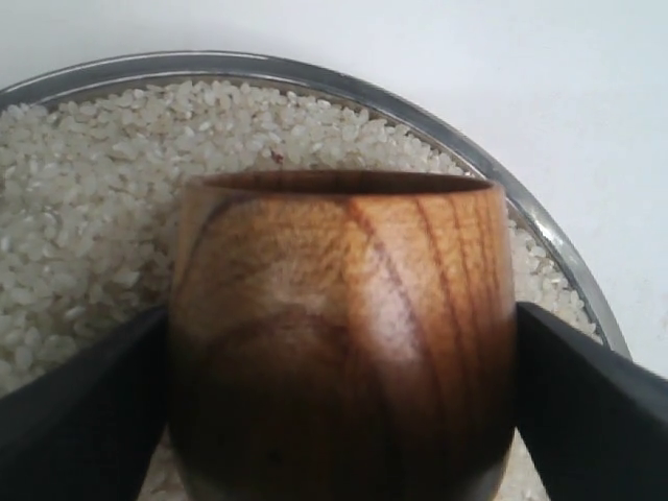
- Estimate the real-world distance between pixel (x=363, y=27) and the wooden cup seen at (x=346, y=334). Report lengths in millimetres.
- 159 millimetres
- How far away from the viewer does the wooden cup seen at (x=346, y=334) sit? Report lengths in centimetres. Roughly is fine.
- 8 centimetres
